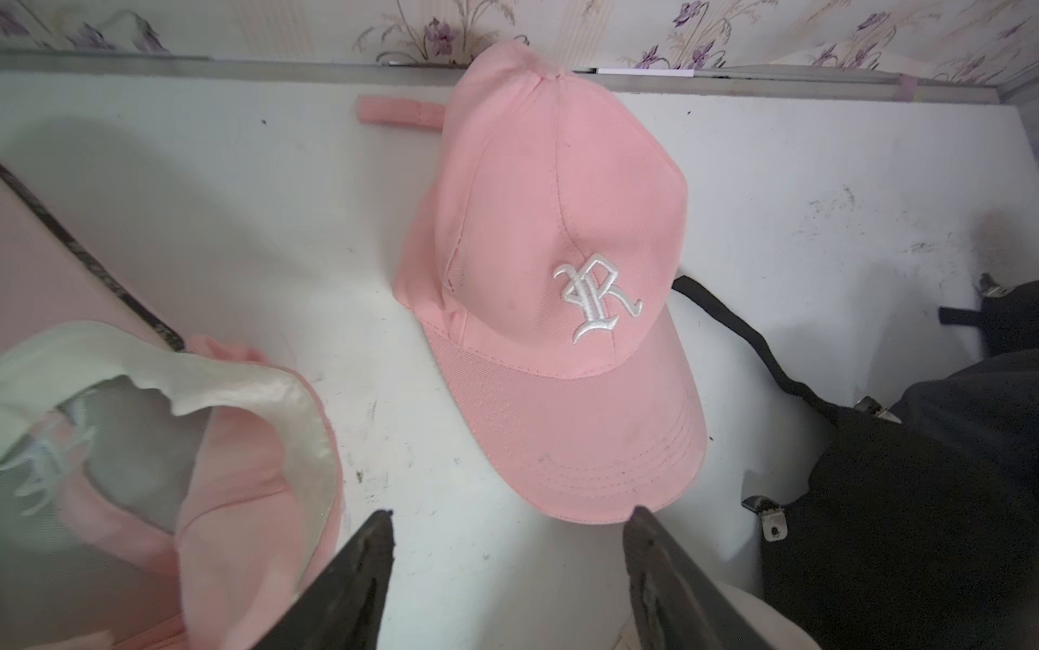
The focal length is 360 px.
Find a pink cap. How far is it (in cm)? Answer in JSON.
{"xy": [539, 258], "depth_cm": 19.5}
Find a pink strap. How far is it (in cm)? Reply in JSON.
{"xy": [376, 109], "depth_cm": 23.9}
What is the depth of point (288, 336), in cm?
20.6
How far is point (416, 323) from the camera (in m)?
0.226
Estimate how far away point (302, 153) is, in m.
0.224
